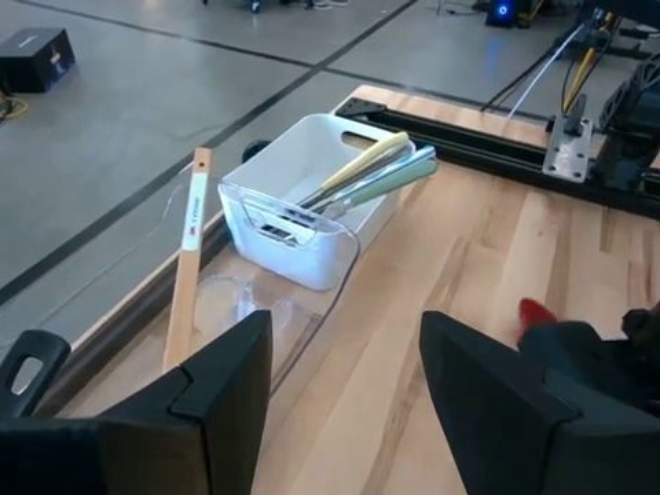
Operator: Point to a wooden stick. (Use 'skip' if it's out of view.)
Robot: (190, 255)
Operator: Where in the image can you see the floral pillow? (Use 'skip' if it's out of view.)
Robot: skip
